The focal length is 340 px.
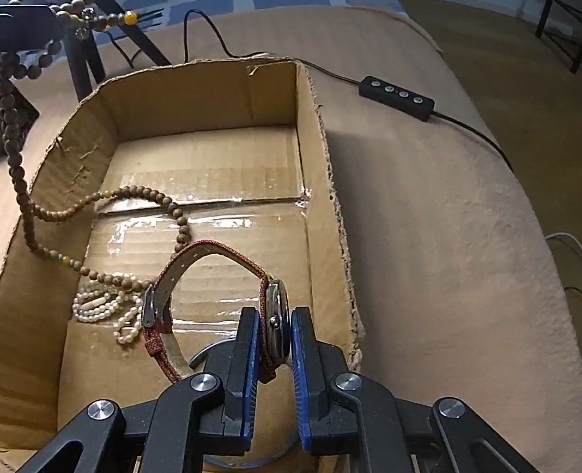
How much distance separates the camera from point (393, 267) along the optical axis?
0.200 metres

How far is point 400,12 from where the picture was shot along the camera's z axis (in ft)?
1.371

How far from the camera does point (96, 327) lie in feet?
0.574

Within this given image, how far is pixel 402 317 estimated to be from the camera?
184mm

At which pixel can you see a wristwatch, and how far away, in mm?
[276, 321], 112 mm

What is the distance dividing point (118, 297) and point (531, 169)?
2.924ft

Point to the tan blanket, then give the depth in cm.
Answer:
[418,207], 22.2 cm

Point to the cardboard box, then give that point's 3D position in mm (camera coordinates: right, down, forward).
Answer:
(315, 131), at (14, -59, 182)

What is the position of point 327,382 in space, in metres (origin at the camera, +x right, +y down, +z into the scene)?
(0.010, 0.038, 0.081)

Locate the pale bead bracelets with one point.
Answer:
[101, 305]

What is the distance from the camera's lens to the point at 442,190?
22.9cm

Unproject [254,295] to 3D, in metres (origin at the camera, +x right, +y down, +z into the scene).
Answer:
(-0.021, 0.034, 0.188)

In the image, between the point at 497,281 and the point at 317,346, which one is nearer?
the point at 317,346

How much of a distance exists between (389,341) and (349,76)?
253 mm

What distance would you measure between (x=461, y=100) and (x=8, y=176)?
1.596ft

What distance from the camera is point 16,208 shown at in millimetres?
237

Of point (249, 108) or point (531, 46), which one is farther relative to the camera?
point (531, 46)

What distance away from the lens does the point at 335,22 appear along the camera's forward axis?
1.230 feet

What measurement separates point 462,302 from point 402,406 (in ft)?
0.452

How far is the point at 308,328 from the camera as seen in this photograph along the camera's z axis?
10.5 centimetres

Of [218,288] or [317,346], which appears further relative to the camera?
[218,288]
